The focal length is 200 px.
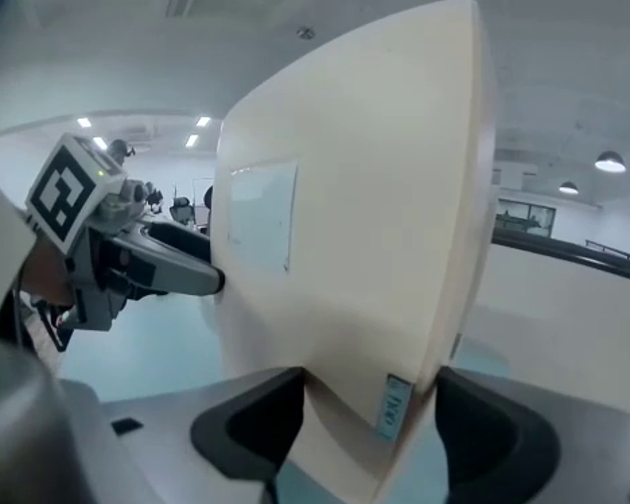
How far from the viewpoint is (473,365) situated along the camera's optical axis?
30.3 centimetres

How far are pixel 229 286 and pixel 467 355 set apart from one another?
488mm

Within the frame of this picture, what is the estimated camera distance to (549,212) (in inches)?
139.71

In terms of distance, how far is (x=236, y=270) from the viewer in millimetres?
138

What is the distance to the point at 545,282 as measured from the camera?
0.751 feet

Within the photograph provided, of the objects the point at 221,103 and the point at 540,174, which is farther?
the point at 540,174

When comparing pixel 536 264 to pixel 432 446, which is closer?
pixel 432 446

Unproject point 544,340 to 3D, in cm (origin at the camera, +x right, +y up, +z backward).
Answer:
(47.0, -18.7, -22.5)

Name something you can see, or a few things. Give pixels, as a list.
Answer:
- box (360,237)

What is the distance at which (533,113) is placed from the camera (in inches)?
77.61

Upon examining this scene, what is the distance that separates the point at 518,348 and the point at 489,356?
0.073 m

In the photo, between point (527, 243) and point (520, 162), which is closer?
point (527, 243)

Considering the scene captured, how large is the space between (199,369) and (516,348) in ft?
2.187

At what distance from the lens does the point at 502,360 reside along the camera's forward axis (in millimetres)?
294

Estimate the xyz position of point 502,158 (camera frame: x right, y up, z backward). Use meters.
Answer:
(5.146, 2.880, -3.919)

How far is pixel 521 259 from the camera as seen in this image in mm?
270

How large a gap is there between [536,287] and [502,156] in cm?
663.0

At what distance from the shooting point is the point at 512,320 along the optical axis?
286 millimetres
